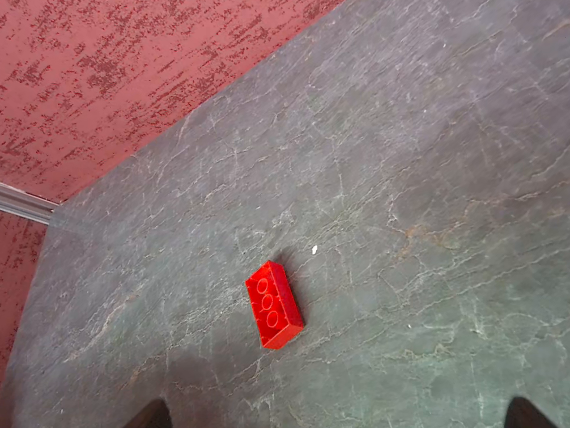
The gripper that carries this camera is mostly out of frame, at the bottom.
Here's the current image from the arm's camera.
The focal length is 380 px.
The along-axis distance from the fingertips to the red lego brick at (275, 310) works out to 7.4in.
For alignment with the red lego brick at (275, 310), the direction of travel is left.
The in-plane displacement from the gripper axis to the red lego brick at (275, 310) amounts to 2.0in left and 5.1in down.
